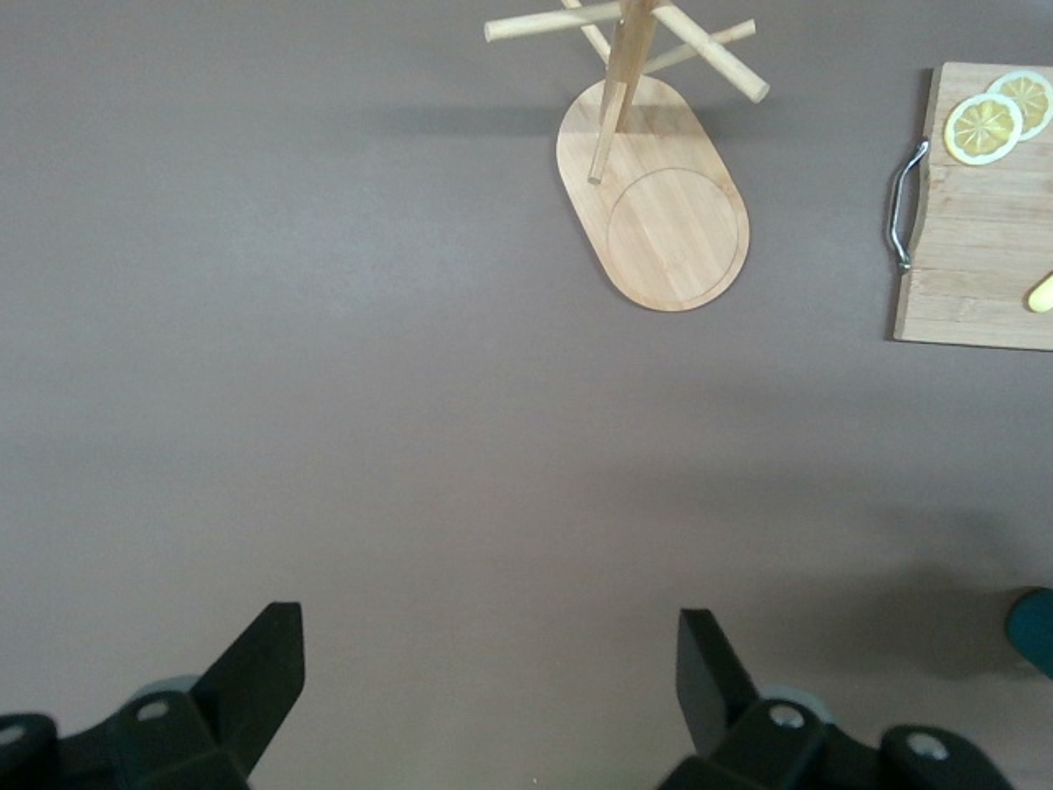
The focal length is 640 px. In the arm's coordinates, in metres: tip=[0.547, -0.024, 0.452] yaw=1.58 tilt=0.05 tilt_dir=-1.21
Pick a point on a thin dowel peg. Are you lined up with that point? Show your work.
Thin dowel peg: at (496, 28)
Spot straight below the gripper: (545, 415)
Error right in the image ≈ -0.016 m
Error up in the image ≈ 0.253 m
Image right, in the arm's axes = (cos(yaw), sin(yaw)) = (cos(1.58), sin(1.58)) = (-0.009, 1.000)
Image up, in the arm's axes = (-sin(yaw), cos(yaw)) = (-1.000, -0.009)
Move = error right · image right + error up · image up = -0.016 · (-0.009, 1.000) + 0.253 · (-1.000, -0.009) = (-0.253, -0.018) m
New position = tip + move = (0.547, -0.024) + (-0.253, -0.018) = (0.294, -0.042) m
Distance to move = √((-0.253)² + (-0.018)²) = 0.254 m
Lined up (within 0.02 m)? 0.254 ≥ 0.02, so no
